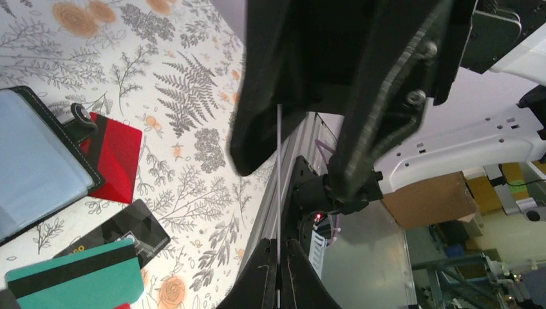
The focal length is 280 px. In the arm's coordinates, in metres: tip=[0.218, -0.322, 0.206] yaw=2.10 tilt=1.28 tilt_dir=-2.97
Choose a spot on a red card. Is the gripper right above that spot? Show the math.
Red card: at (111, 149)
Spot straight below the gripper: below the picture
Offset right in the picture ≈ -0.023 m
Offset up in the picture ≈ 0.140 m
Picture right, in the arm's axes = (cos(yaw), sin(yaw)) = (cos(2.10), sin(2.10)) = (-0.505, 0.863)
Picture up, in the arm's axes = (-sin(yaw), cos(yaw)) = (-0.863, -0.505)
Move = offset right × picture right + offset up × picture up = -0.023 × (-0.505, 0.863) + 0.140 × (-0.863, -0.505) = (-0.109, -0.091) m
New position = tip + move = (0.218, -0.322) + (-0.109, -0.091) = (0.109, -0.413) m
Distance to move = √((-0.109)² + (-0.091)²) = 0.142 m
Lined up (within 0.02 m)? 0.142 ≥ 0.02, so no
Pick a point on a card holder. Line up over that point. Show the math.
Card holder: at (51, 175)
Spot straight below the gripper: below the picture
Offset right in the picture ≈ -0.055 m
Offset up in the picture ≈ 0.089 m
Picture right, in the arm's axes = (cos(yaw), sin(yaw)) = (cos(2.10), sin(2.10)) = (-0.505, 0.863)
Picture up, in the arm's axes = (-sin(yaw), cos(yaw)) = (-0.863, -0.505)
Move = offset right × picture right + offset up × picture up = -0.055 × (-0.505, 0.863) + 0.089 × (-0.863, -0.505) = (-0.049, -0.092) m
New position = tip + move = (0.218, -0.322) + (-0.049, -0.092) = (0.169, -0.414) m
Distance to move = √((-0.049)² + (-0.092)²) = 0.104 m
Already lined up (within 0.02 m)? 0.104 ≥ 0.02, so no
